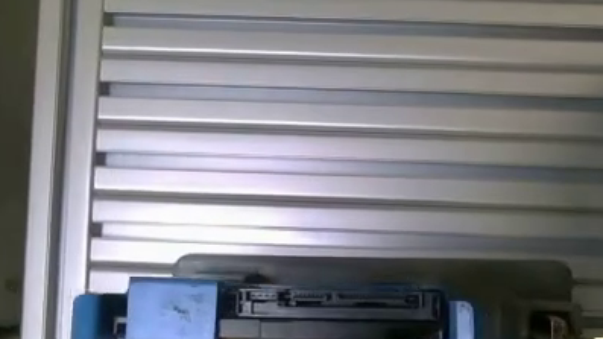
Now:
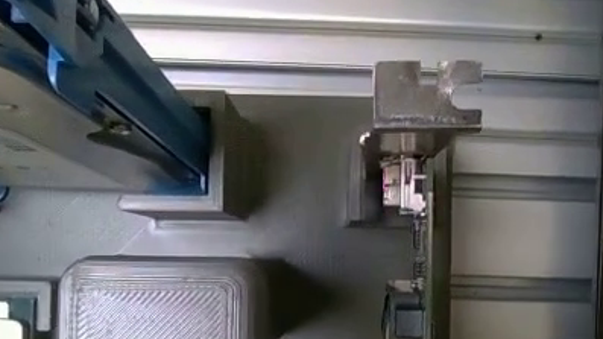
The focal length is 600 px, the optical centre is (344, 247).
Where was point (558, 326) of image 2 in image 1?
out of view
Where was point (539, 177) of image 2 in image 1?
out of view
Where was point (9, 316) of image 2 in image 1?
out of view
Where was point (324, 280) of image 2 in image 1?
out of view
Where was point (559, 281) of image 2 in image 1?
out of view
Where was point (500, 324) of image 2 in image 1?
out of view
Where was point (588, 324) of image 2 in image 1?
out of view
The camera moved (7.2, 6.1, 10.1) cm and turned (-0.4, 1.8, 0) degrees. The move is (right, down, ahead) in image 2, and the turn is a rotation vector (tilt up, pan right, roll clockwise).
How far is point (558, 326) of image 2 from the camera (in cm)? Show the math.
Match in image 1: out of view, so can't triangulate
Depth ≈ 22.7 cm
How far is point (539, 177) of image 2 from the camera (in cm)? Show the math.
Match in image 1: out of view, so can't triangulate
Depth ≈ 22.9 cm
